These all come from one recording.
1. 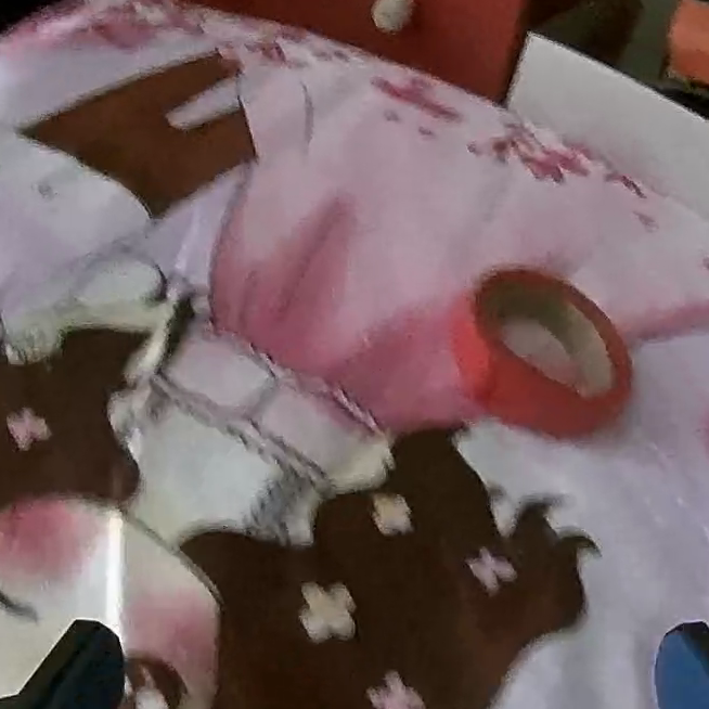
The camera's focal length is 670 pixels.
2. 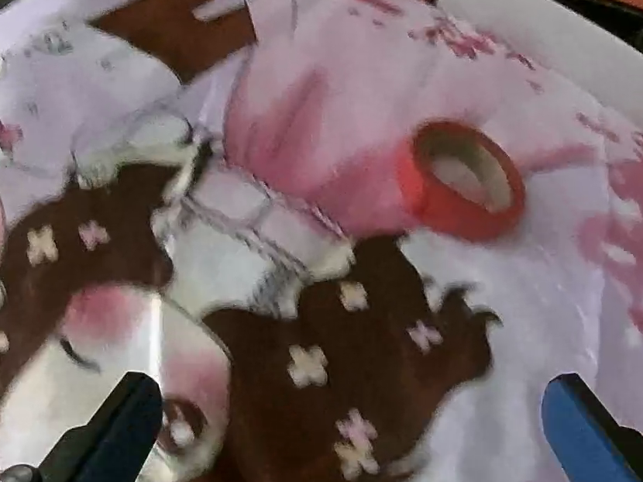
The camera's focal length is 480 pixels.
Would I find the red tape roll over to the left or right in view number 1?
right

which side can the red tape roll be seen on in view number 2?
right

